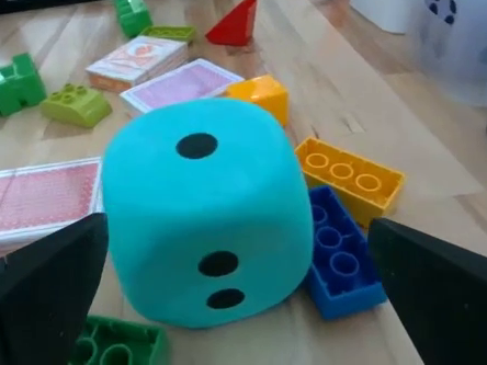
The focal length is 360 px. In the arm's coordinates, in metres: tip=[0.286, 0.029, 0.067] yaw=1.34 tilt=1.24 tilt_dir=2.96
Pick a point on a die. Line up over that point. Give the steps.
Die: at (205, 217)
Going straight down, the gripper lands at: (252, 349)
Offset right in the picture ≈ -0.012 m
Offset up in the picture ≈ 0.011 m
Picture right, in the arm's axes = (cos(yaw), sin(yaw)) = (cos(1.34), sin(1.34)) = (0.229, 0.973)
Picture up, in the arm's axes = (-sin(yaw), cos(yaw)) = (-0.973, 0.229)
Move = offset right × picture right + offset up × picture up = -0.012 × (0.229, 0.973) + 0.011 × (-0.973, 0.229) = (-0.013, -0.009) m
Target = tip + move = (0.286, 0.029) + (-0.013, -0.009) = (0.273, 0.020) m
Length of the move = √((-0.013)² + (-0.009)²) = 0.016 m
Lined up before moving (within 0.02 m)? 0.016 < 0.02, so yes
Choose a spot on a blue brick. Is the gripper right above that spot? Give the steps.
Blue brick: at (336, 258)
Going straight down, the gripper lands at: (252, 349)
Offset right in the picture ≈ 0.042 m
Offset up in the picture ≈ 0.029 m
Picture right, in the arm's axes = (cos(yaw), sin(yaw)) = (cos(1.34), sin(1.34)) = (0.229, 0.973)
Picture up, in the arm's axes = (-sin(yaw), cos(yaw)) = (-0.973, 0.229)
Move = offset right × picture right + offset up × picture up = 0.042 × (0.229, 0.973) + 0.029 × (-0.973, 0.229) = (-0.019, 0.048) m
Target = tip + move = (0.286, 0.029) + (-0.019, 0.048) = (0.267, 0.077) m
Length of the move = √((-0.019)² + 0.048²) = 0.052 m
Lined up (within 0.02 m)? 0.052 ≥ 0.02, so no
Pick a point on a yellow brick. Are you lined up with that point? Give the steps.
Yellow brick: at (350, 177)
Going straight down, the gripper lands at: (252, 349)
Offset right in the picture ≈ 0.064 m
Offset up in the picture ≈ 0.083 m
Picture right, in the arm's axes = (cos(yaw), sin(yaw)) = (cos(1.34), sin(1.34)) = (0.229, 0.973)
Picture up, in the arm's axes = (-sin(yaw), cos(yaw)) = (-0.973, 0.229)
Move = offset right × picture right + offset up × picture up = 0.064 × (0.229, 0.973) + 0.083 × (-0.973, 0.229) = (-0.066, 0.081) m
Target = tip + move = (0.286, 0.029) + (-0.066, 0.081) = (0.220, 0.110) m
Length of the move = √((-0.066)² + 0.081²) = 0.104 m
Lined up (within 0.02 m)? 0.104 ≥ 0.02, so no
